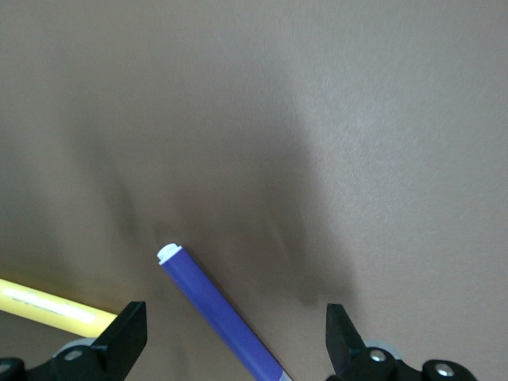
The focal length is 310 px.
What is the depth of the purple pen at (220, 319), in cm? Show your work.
Physical size ≈ 1.5 cm
Endpoints: (212, 326), (233, 309)
Size in the image = √((233 - 212)² + (326 - 309)²) = 27 px
Distance from the camera = focal length · physical size / size in the image = 310 · 1.5 / 27 = 17.2 cm
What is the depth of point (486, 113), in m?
0.150
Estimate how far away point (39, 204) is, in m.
0.181
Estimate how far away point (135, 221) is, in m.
0.176
